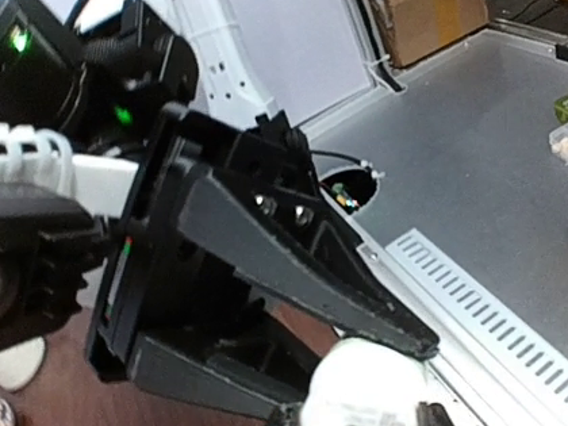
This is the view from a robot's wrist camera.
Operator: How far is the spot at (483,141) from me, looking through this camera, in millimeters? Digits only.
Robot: 517
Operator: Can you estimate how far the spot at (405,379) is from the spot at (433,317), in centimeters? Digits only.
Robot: 30.8
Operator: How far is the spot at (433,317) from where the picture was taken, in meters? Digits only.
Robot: 0.376
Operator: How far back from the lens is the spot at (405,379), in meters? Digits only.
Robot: 0.091
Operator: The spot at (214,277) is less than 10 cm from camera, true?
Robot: No
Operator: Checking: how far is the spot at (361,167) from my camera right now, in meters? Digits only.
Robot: 0.574
